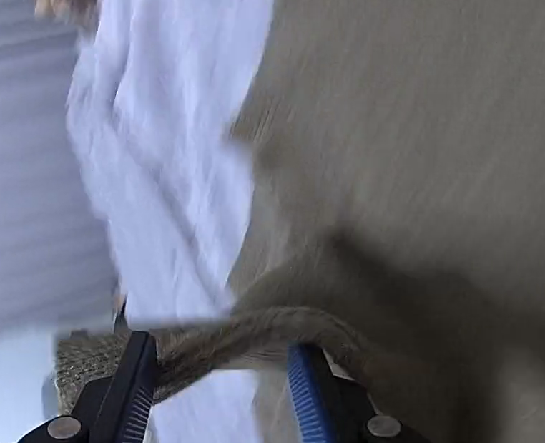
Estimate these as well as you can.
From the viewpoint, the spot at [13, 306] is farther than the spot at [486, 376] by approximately 189.0 cm.
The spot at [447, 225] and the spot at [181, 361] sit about 8.2 cm from each other.
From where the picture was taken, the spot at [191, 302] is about 44.6 cm away.
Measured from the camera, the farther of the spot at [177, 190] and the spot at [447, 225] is the spot at [177, 190].
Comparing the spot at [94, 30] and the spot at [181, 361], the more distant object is the spot at [94, 30].
